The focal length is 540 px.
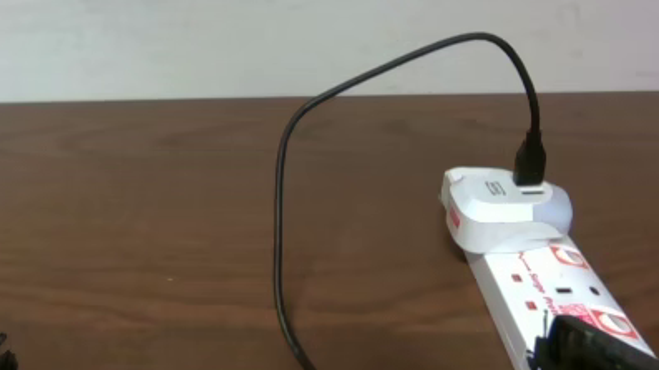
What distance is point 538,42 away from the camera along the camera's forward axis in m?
0.589

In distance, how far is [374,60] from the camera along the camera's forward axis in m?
0.584

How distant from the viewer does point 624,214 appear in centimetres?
41.6

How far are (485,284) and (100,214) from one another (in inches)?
11.24

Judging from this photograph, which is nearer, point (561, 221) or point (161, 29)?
point (561, 221)

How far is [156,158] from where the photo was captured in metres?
0.487

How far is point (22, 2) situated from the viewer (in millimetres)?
524

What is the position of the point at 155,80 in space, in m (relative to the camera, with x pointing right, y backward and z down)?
(-0.195, -0.581, -0.117)

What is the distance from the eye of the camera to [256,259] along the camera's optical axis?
0.367m

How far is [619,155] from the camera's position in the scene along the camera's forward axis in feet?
1.602

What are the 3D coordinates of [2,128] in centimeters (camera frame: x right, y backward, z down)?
(-35.5, -54.2, -6.1)

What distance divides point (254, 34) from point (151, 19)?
0.109 meters

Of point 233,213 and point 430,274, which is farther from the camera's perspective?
point 233,213

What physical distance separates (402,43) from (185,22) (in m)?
0.229

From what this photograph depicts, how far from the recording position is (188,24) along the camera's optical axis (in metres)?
0.548

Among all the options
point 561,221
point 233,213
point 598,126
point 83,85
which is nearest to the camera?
point 561,221

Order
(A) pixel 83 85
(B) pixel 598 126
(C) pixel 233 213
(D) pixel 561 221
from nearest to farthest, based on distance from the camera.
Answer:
(D) pixel 561 221 < (C) pixel 233 213 < (B) pixel 598 126 < (A) pixel 83 85

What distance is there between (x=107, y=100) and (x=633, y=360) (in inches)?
23.89

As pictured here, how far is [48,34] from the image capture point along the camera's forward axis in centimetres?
54.3

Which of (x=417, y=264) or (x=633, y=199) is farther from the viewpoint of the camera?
(x=633, y=199)

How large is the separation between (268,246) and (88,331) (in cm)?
13.1

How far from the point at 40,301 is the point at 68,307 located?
2.2 centimetres

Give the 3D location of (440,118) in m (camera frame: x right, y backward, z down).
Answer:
(0.107, -0.548, -0.066)
